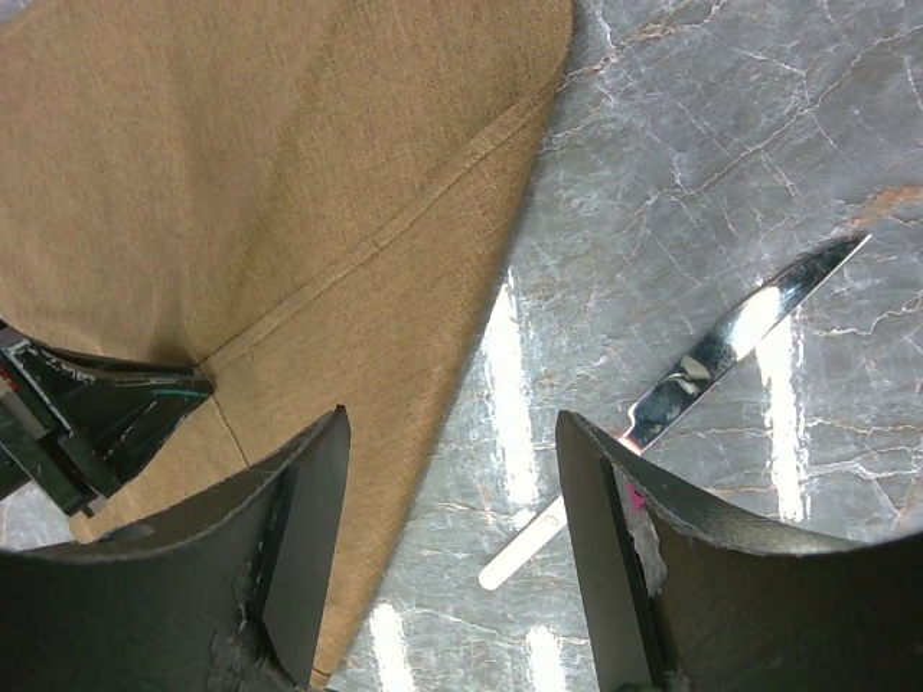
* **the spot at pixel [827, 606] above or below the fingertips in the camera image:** Below
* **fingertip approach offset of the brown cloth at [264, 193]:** 187 millimeters
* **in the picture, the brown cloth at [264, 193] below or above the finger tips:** Above
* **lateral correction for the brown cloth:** Left
